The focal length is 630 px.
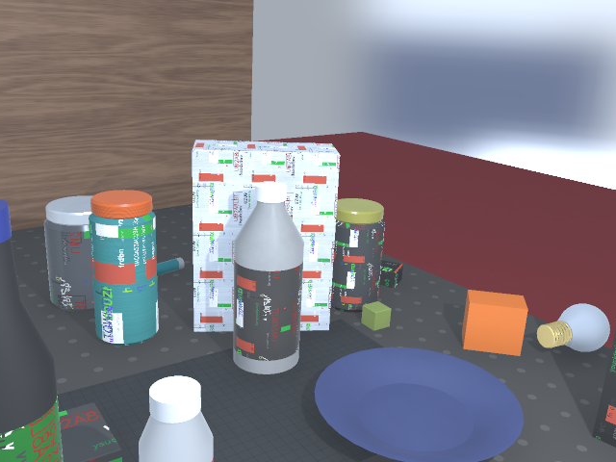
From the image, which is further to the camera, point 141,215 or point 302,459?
point 141,215

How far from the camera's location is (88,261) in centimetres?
70.6

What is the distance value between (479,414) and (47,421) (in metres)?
0.364

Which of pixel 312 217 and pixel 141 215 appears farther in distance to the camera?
pixel 312 217

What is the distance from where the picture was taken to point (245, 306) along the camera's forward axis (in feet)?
1.970

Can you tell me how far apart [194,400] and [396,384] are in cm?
28.2

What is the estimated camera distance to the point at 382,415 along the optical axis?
1.815 ft

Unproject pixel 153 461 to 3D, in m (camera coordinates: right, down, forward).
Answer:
(-0.090, 0.134, 0.367)

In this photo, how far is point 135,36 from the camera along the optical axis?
1.018 metres

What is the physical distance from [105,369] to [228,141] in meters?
0.263

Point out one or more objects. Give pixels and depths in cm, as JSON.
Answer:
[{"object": "block", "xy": [375, 316], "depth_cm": 70.9}, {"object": "bottle", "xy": [268, 285], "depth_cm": 58.7}, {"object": "bulb", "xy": [577, 329], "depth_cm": 66.3}, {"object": "jar", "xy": [357, 254], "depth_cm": 72.9}]

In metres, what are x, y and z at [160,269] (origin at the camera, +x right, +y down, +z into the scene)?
(-0.195, 0.050, 0.833)

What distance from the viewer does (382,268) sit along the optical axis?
84.0 centimetres

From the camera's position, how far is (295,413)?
0.557 meters

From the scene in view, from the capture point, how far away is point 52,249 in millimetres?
706

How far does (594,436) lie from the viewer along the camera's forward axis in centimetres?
54.1

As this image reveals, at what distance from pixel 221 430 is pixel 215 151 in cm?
26.9
